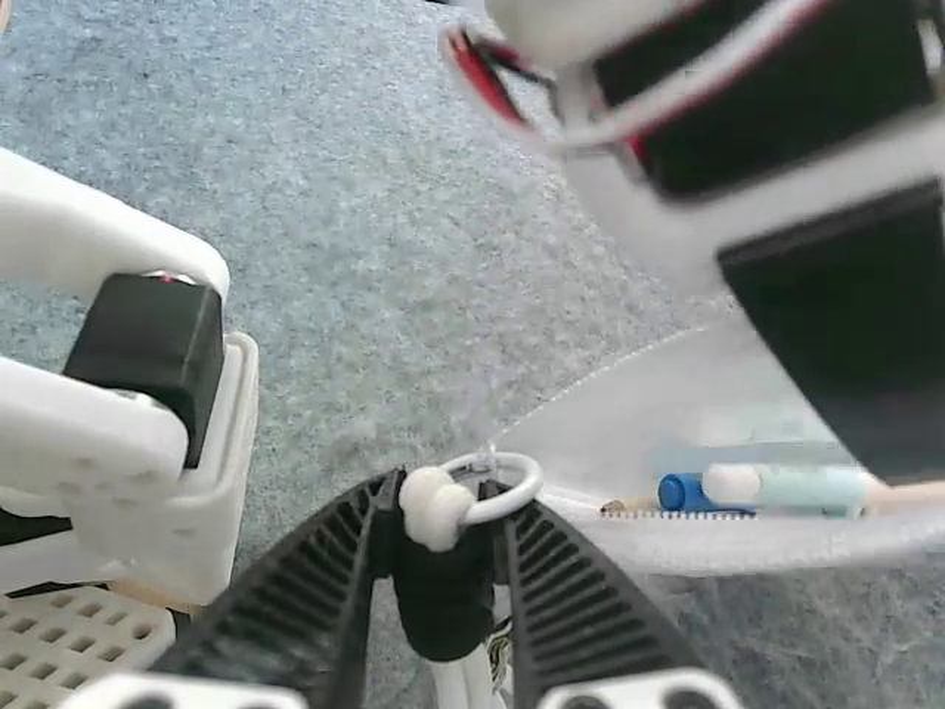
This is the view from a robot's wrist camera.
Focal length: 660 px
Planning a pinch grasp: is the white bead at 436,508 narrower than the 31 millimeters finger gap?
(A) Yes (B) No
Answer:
A
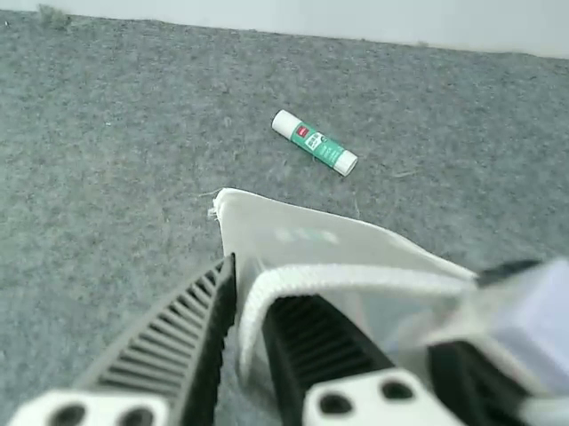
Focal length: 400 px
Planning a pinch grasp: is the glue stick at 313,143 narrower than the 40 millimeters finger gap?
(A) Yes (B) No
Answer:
A
